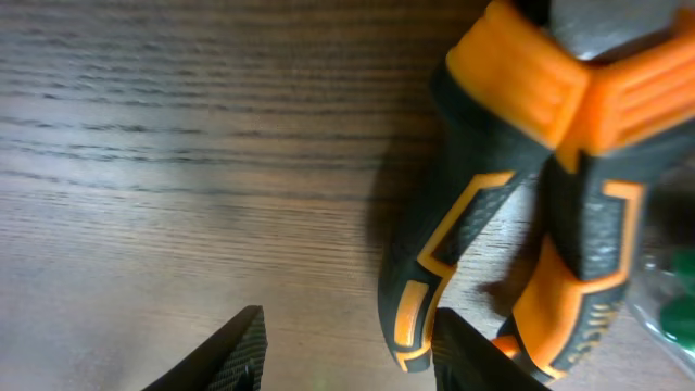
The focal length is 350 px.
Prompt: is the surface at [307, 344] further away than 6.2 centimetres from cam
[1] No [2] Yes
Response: 2

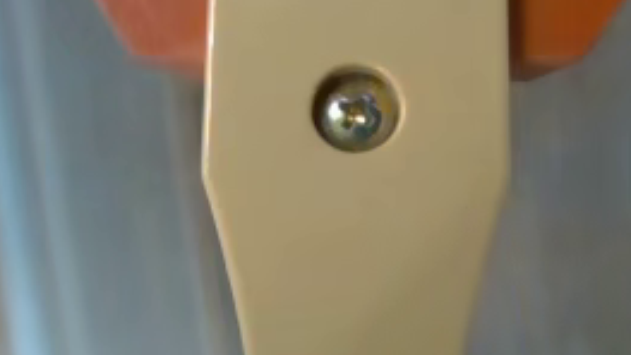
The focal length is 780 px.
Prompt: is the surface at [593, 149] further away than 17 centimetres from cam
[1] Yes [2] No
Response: 1

